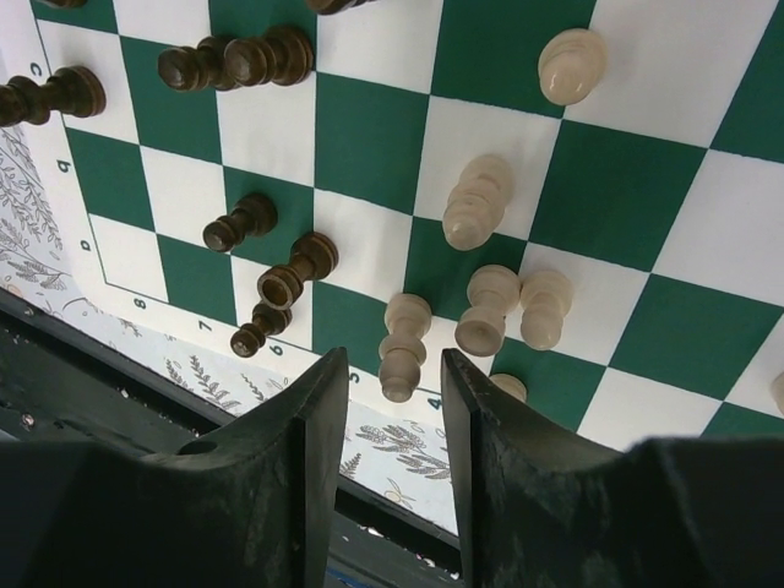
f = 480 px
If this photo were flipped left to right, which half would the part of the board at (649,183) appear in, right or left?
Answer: left
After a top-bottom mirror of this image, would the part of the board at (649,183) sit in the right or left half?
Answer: right
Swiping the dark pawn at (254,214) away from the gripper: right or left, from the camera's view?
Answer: left
